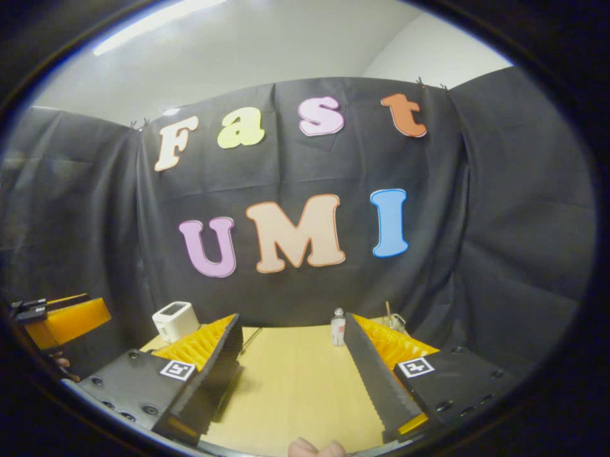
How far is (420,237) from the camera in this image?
31.66 inches

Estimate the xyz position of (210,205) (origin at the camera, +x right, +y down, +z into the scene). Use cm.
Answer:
(-41.9, -11.6, 82.4)

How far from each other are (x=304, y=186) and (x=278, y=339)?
0.737 m

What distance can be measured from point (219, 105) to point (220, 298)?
1101mm

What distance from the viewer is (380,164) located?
79.3 cm

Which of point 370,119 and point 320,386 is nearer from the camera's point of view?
point 320,386

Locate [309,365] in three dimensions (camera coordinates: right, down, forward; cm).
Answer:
(2.4, 52.2, 53.6)

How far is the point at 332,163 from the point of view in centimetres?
79.9

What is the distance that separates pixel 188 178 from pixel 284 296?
761 mm

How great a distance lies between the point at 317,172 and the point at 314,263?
0.422m

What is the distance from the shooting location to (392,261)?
2.697 feet

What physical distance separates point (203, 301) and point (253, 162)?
2.605 feet

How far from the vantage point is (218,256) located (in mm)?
847

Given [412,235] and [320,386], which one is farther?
[412,235]

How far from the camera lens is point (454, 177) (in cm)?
73.9

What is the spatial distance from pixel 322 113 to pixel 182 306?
1231mm

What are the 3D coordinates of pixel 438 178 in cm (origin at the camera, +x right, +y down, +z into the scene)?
(61.7, -26.3, 76.9)

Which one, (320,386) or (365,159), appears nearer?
(320,386)

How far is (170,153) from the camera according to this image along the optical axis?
2.642 ft

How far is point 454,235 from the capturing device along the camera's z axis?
78.3cm

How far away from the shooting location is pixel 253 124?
793mm
